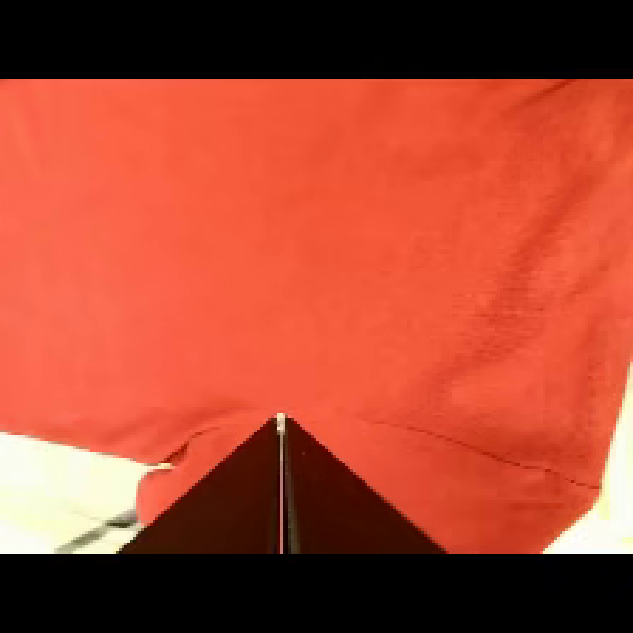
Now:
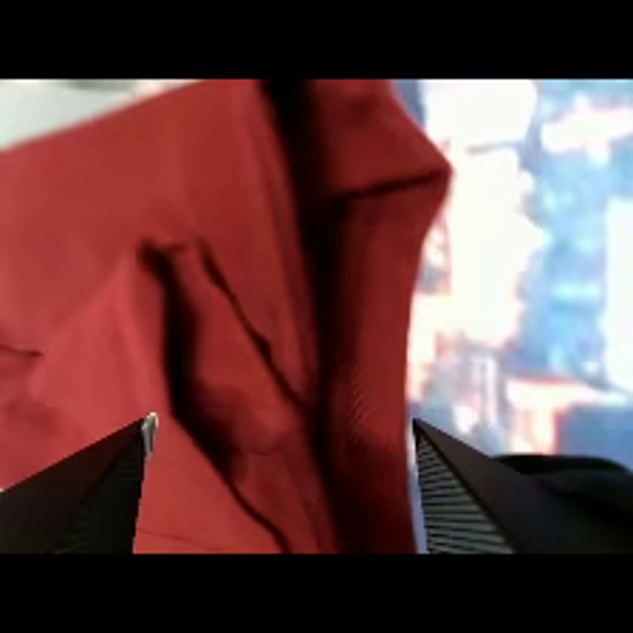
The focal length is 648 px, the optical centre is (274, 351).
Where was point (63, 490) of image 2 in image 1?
on the gripper
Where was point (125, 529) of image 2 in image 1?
on the gripper
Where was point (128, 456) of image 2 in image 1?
on the gripper
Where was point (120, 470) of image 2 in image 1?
on the gripper
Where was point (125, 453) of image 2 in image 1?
on the gripper
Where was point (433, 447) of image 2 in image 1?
on the gripper
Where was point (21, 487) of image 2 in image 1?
on the gripper
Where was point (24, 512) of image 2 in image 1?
on the gripper
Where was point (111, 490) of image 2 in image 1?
on the gripper
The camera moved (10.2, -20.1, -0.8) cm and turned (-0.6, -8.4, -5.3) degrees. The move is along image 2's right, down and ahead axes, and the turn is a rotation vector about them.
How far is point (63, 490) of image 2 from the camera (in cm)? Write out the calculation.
Match in image 1: it moves with the camera, so can't triangulate
Estimated depth ≈ 14.5 cm
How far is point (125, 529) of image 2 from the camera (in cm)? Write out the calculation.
Match in image 1: it moves with the camera, so can't triangulate
Estimated depth ≈ 17.8 cm
